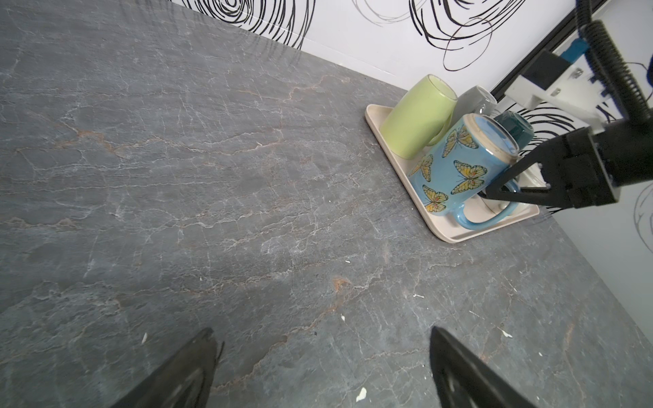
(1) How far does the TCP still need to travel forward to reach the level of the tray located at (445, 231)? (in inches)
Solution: Approximately 8.8in.
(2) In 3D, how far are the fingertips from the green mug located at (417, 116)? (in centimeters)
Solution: Approximately 33.9cm.
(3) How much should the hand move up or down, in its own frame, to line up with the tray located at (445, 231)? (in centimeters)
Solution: Down by 9.6cm.
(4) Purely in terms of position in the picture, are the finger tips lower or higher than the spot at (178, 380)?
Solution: Higher.
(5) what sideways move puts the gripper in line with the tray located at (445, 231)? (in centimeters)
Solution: Right by 17.8cm.
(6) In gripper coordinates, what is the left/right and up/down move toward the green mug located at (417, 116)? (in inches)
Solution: Right by 5.6in, up by 1.8in.
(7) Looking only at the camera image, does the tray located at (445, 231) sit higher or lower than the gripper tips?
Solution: Higher.
